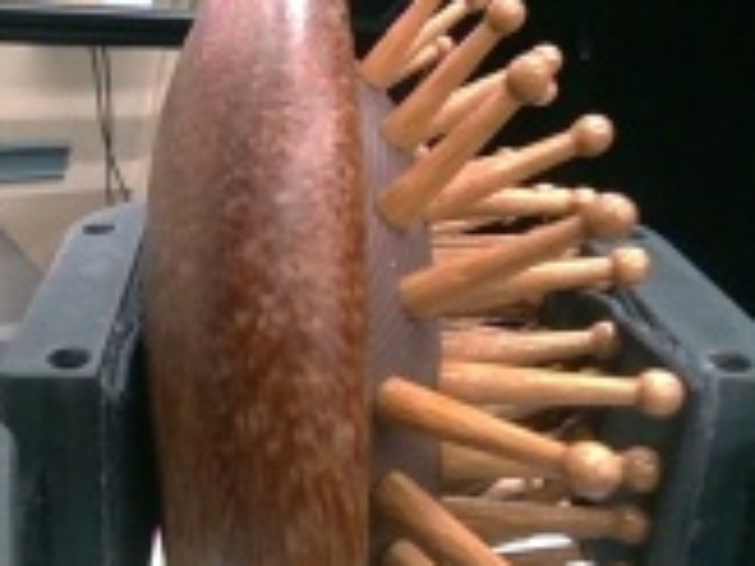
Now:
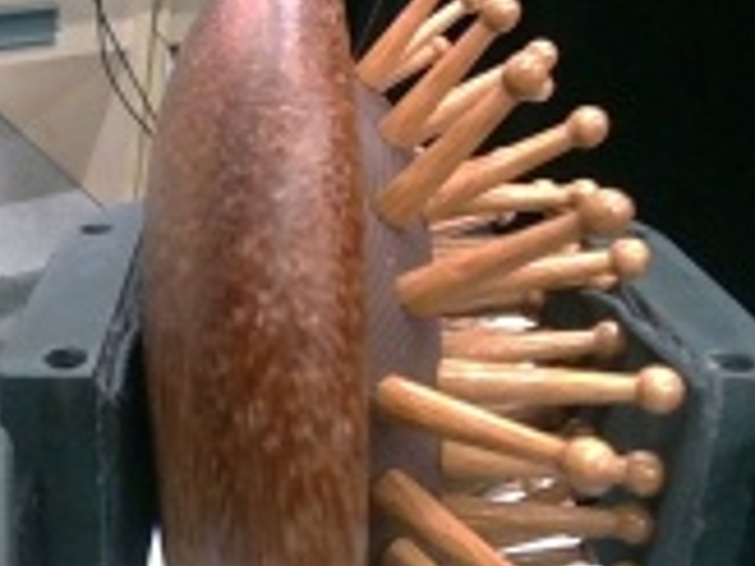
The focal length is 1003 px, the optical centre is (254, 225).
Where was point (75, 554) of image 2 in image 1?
on the gripper
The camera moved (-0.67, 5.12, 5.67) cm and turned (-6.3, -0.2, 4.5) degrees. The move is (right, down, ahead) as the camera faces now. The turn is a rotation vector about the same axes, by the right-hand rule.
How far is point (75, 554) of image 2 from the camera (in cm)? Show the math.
Same point in image 1: it moves with the camera, so can't triangulate
Depth ≈ 8.0 cm
